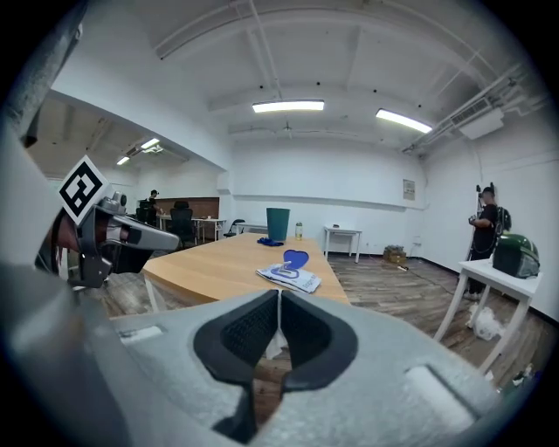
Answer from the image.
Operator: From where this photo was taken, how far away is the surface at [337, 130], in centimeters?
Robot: 263.1 cm
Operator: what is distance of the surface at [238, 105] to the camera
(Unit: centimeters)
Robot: 208.0 cm
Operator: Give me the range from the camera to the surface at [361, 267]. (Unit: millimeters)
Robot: 2400 mm
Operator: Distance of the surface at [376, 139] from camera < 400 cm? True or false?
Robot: true
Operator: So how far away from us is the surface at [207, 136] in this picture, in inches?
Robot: 93.0 in
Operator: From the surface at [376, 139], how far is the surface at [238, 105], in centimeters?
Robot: 322.7 cm
